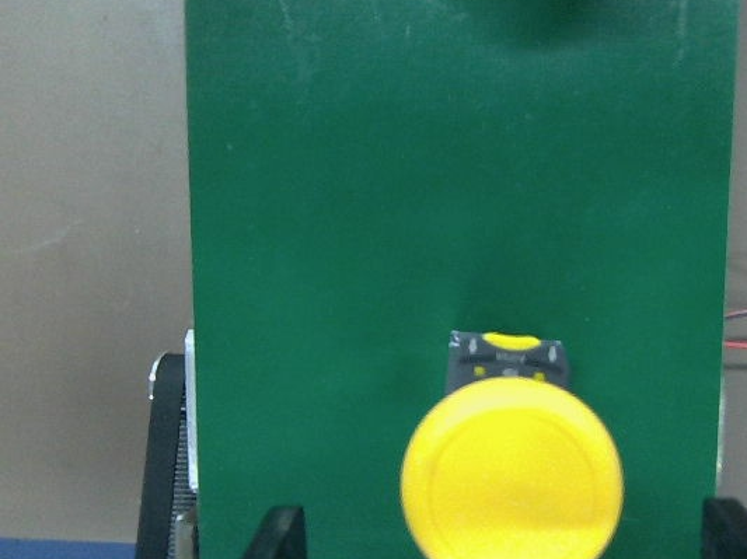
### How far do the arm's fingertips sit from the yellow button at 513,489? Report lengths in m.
0.024

